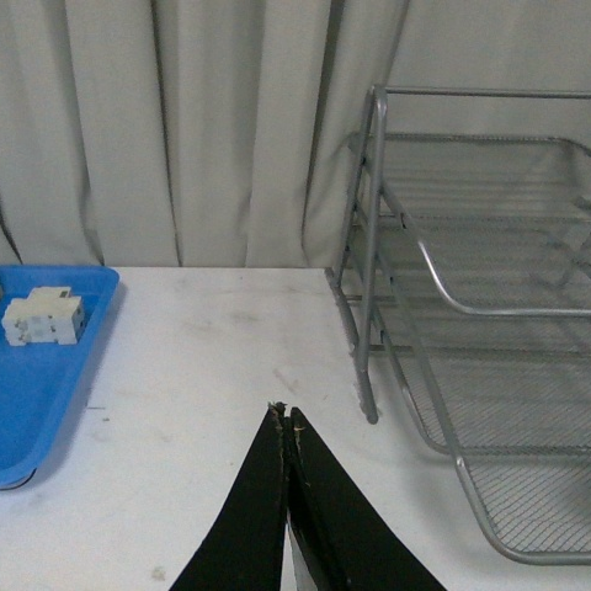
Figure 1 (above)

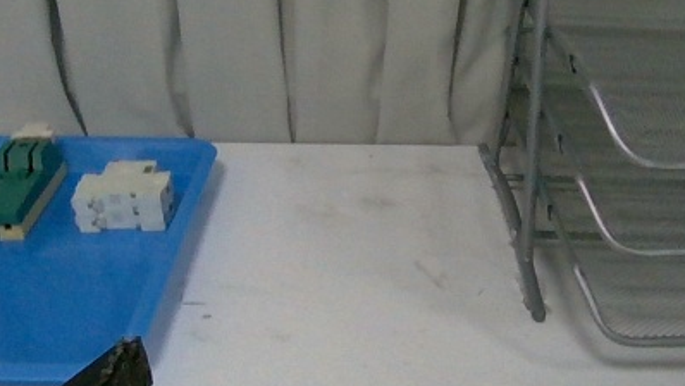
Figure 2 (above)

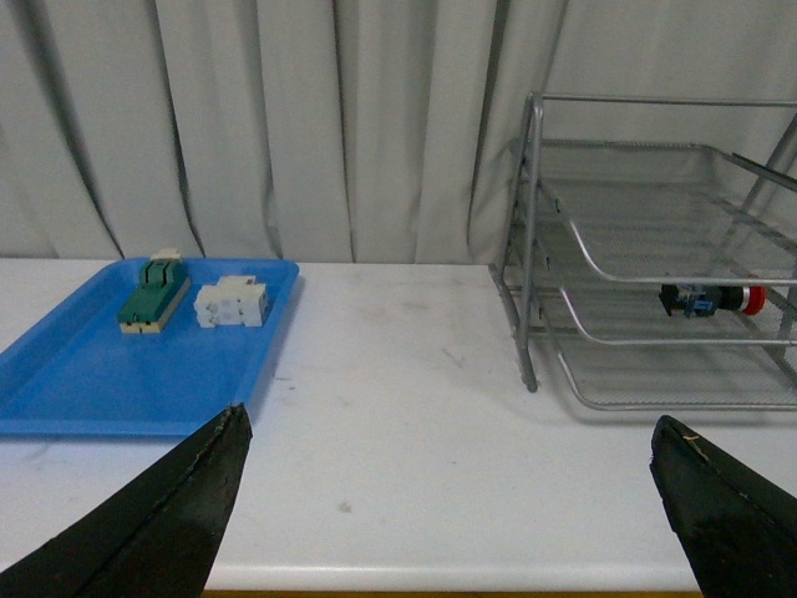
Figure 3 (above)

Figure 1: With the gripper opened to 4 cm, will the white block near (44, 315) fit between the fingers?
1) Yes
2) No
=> 2
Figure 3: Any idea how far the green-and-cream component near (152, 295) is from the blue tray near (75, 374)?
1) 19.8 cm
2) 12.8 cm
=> 2
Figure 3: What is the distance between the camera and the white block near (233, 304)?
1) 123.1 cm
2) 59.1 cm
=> 2
